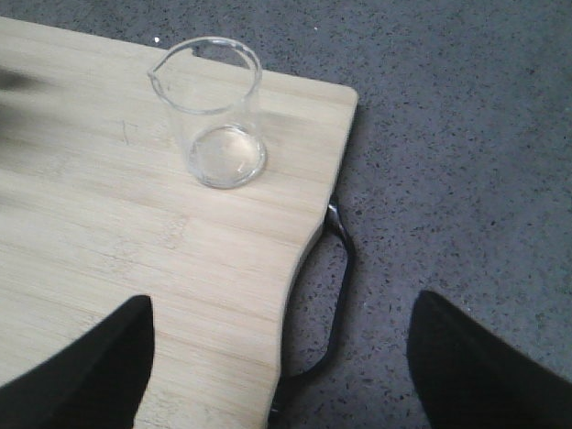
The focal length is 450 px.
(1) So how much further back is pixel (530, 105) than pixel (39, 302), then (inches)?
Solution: 3.6 inches behind.
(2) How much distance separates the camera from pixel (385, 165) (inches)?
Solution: Approximately 10.7 inches.
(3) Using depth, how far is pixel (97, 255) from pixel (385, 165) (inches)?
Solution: Around 6.6 inches.
